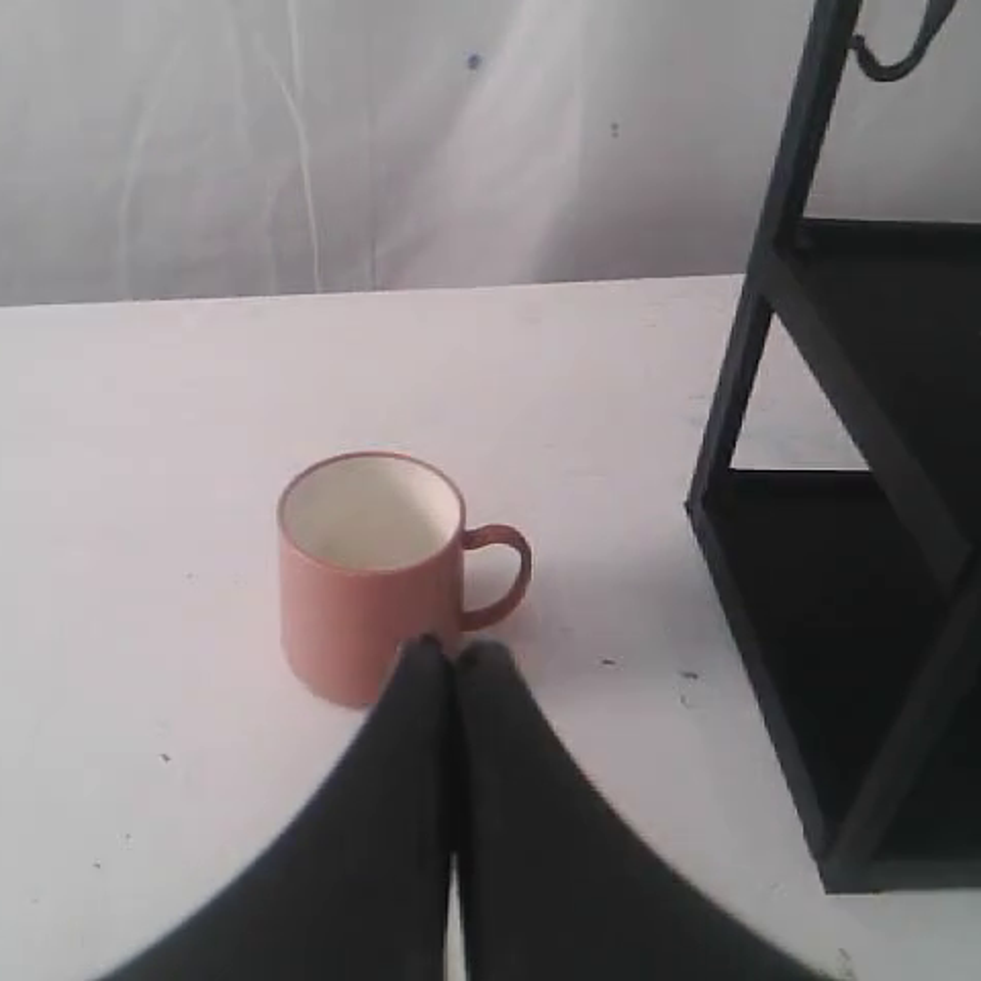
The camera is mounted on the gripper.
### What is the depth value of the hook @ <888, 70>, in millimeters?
Approximately 354 millimeters.

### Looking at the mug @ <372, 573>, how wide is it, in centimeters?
I'd estimate 10 centimeters.

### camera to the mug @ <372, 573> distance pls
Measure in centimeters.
Looks like 40 centimeters.

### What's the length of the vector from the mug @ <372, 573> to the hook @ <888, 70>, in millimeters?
Straight line: 262 millimeters.

